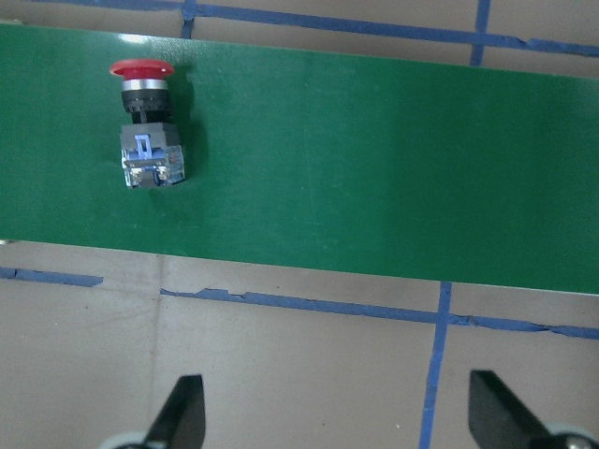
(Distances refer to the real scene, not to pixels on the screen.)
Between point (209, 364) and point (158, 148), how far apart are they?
0.206 metres

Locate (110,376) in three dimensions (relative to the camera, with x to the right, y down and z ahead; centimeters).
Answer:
(-17.6, 14.0, 39.1)

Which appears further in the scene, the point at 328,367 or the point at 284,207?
the point at 328,367

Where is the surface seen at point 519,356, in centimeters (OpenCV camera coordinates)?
(19.1, 12.0, 38.3)

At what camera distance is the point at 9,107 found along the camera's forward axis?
30.1cm

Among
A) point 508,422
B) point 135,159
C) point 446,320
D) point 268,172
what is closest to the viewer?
point 508,422

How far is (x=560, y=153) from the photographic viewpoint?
29.8 cm

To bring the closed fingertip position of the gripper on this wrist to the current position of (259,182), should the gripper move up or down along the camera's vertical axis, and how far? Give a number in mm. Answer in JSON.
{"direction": "up", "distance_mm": 87}

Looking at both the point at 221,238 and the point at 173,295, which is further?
the point at 173,295

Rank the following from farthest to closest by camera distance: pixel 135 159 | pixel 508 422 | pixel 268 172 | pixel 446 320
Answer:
pixel 446 320 → pixel 268 172 → pixel 135 159 → pixel 508 422

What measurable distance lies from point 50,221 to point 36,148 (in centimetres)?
5.2

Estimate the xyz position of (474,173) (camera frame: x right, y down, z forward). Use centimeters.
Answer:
(11.8, -3.3, 30.0)

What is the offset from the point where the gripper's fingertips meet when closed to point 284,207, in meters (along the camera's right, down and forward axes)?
(-0.025, -0.070, 0.143)

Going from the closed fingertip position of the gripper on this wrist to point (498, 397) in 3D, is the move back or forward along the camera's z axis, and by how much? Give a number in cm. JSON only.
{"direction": "back", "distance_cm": 3.5}

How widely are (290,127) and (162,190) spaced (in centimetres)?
10.0

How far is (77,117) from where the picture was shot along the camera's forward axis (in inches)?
11.87

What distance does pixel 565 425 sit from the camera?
38.9cm

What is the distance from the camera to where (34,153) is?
30.3 centimetres

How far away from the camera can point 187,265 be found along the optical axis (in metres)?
0.380

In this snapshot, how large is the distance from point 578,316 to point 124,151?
1.291ft

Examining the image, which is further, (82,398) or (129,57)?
(82,398)

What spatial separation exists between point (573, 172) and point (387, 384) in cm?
23.0

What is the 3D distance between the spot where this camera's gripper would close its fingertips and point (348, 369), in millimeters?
241

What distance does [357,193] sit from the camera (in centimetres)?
30.2

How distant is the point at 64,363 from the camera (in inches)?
15.37

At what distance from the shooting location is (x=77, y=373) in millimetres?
391
